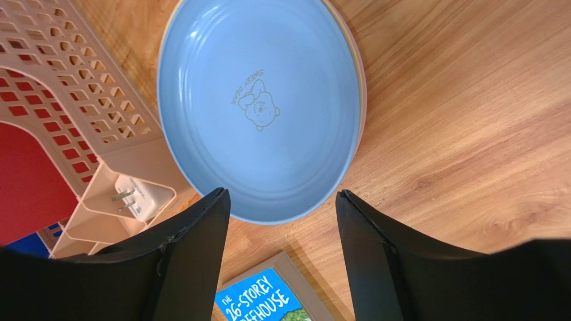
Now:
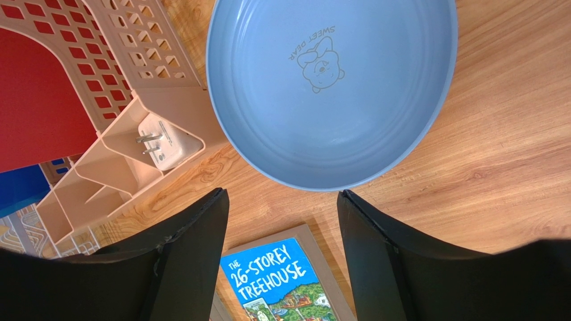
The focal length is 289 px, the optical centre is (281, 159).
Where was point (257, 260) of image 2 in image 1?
[245, 293]
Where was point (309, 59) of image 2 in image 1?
[248, 102]
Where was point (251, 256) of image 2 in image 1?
[240, 290]
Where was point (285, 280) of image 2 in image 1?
[273, 309]
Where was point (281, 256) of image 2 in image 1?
[264, 286]
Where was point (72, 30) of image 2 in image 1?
[45, 106]
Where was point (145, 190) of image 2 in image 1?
hidden
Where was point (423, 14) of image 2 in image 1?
[328, 51]
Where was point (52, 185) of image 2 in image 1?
[51, 249]
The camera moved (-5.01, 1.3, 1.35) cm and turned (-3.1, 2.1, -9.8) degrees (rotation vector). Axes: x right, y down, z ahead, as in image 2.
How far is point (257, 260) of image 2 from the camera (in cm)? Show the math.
Match in image 1: (245, 293)
Lens distortion: small
With the camera's turn undone = (245, 293) rotated by (3.1, -2.1, 9.8) degrees = (215, 267)
Parallax in x = 215 - 257 = -42 px
Pixels from centre = 215 - 281 = -66 px
Depth = (focal length × move right - pixels from centre × move ahead) / parallax = (289 × (-5.01) - (-66) × 1.35) / (-42) = (-1447.89 - (-89.1)) / (-42) = -1358.79 / (-42) = 32.4 cm
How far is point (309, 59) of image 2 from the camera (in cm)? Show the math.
Match in image 1: (248, 102)
Lens distortion: small
With the camera's turn undone = (248, 102) rotated by (3.1, -2.1, 9.8) degrees = (249, 80)
Parallax in x = 249 - 309 = -60 px
Pixels from centre = 249 - 281 = -32 px
Depth = (focal length × move right - pixels from centre × move ahead) / parallax = (289 × (-5.01) - (-32) × 1.35) / (-60) = (-1447.89 - (-43.2)) / (-60) = -1404.69 / (-60) = 23.4 cm
